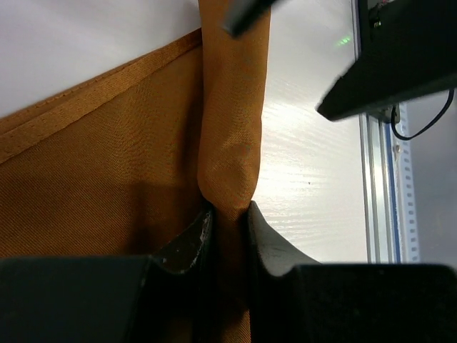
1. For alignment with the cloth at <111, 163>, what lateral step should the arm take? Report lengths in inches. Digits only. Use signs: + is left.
+2.0
